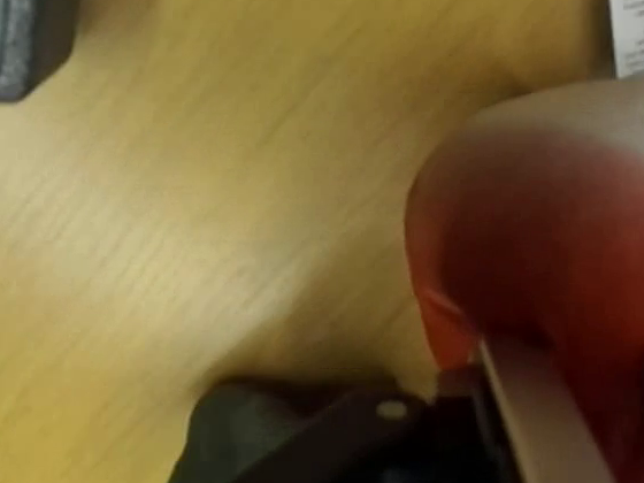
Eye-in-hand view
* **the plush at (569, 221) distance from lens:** 5in
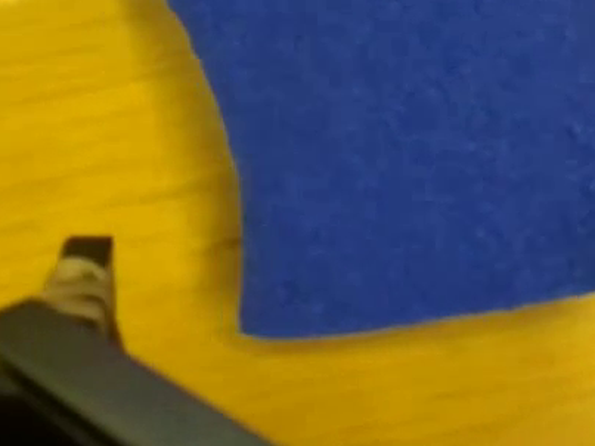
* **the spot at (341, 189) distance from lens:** 7in
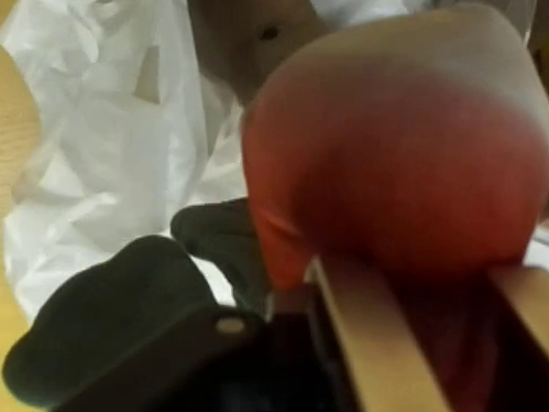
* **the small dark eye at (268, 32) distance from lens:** 12in
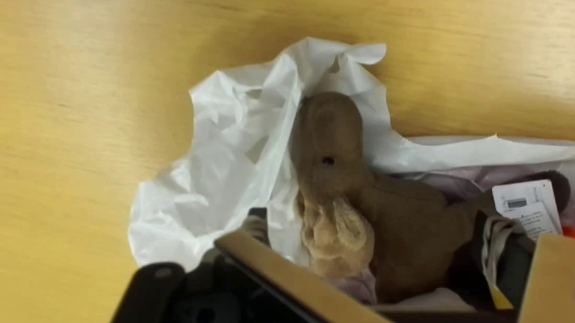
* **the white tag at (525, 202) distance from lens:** 9in
